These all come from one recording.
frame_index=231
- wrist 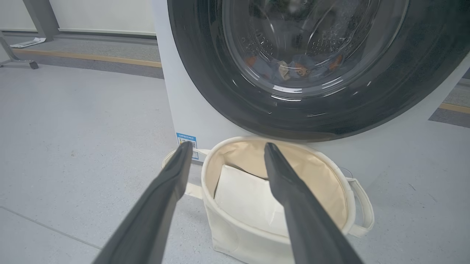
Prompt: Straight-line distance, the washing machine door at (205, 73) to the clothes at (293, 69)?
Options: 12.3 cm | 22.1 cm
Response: 22.1 cm

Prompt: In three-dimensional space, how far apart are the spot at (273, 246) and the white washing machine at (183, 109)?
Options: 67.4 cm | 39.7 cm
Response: 39.7 cm

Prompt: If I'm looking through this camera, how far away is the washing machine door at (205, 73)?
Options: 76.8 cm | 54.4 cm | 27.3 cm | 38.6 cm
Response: 38.6 cm

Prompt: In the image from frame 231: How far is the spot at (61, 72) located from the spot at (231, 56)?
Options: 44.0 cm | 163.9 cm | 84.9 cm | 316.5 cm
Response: 163.9 cm

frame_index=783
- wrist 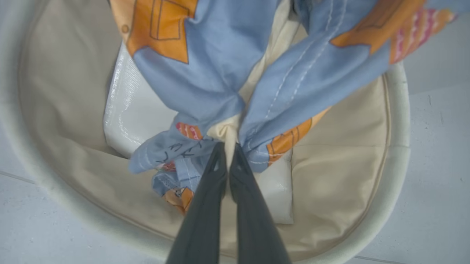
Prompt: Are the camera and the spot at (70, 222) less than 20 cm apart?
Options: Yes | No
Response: No

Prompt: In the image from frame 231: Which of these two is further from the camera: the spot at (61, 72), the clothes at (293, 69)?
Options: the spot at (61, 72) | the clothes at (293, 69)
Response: the spot at (61, 72)

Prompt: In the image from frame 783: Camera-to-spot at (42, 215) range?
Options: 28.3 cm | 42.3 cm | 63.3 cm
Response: 28.3 cm

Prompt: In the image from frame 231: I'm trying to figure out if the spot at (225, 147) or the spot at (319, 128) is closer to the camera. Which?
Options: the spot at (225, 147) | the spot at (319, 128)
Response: the spot at (319, 128)

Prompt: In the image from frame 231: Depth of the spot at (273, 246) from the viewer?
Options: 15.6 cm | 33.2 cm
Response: 33.2 cm

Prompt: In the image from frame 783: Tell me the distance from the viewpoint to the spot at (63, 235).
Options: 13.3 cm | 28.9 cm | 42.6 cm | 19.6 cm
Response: 28.9 cm

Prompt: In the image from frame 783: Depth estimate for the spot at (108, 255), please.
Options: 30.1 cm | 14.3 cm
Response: 30.1 cm

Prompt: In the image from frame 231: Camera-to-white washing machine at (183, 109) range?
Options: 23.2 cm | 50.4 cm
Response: 50.4 cm

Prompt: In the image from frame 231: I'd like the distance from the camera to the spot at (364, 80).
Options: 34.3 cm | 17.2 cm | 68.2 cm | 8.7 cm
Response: 34.3 cm

